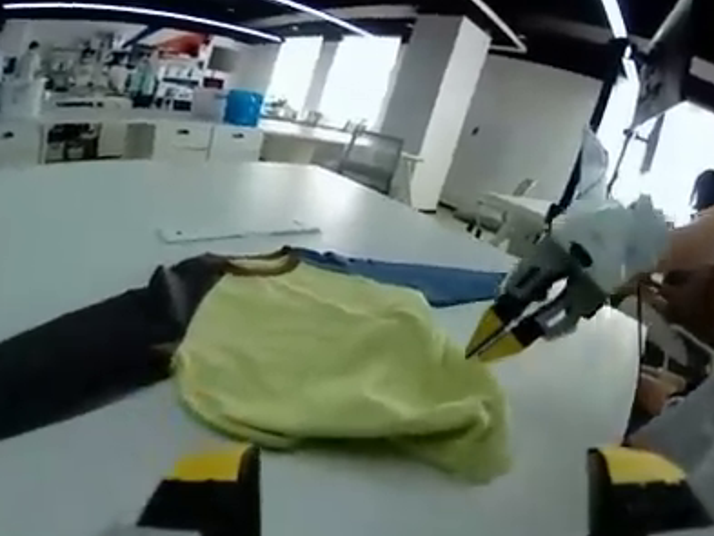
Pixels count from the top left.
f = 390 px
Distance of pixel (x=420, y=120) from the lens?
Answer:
It's about 444.0 cm away.
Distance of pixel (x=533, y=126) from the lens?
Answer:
It's about 470.0 cm away.
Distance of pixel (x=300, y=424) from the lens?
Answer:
It's about 25.9 cm away.
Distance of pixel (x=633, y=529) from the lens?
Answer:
It's about 5.1 cm away.
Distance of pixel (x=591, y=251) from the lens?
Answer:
It's about 24.4 cm away.
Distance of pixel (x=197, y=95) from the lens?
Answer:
It's about 272.3 cm away.
